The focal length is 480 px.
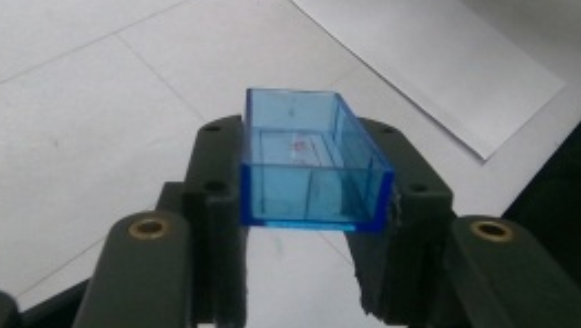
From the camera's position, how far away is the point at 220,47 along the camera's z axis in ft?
0.854

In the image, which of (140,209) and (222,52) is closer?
(140,209)

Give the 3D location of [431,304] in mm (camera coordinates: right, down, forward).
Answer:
(26, 27, 90)

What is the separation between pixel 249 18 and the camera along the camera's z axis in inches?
10.97

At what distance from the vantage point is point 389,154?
0.348ft

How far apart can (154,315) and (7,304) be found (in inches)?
0.80

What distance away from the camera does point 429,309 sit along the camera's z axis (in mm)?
91

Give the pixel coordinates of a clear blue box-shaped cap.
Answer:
(311, 162)

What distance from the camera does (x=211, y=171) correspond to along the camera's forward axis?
91 mm

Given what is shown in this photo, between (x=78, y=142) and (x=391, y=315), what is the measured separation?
16.4 centimetres

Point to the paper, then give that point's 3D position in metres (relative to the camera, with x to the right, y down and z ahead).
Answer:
[431,43], at (0.085, -0.073, 0.305)

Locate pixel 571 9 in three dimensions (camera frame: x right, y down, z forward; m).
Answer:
(0.200, -0.110, 0.366)

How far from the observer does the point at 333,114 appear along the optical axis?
0.125 m

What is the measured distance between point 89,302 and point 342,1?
279 mm

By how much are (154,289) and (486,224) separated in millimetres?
57

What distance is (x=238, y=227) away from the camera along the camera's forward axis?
8.5cm

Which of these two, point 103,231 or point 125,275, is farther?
point 103,231

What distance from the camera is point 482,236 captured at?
8.1cm

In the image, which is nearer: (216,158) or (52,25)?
(216,158)
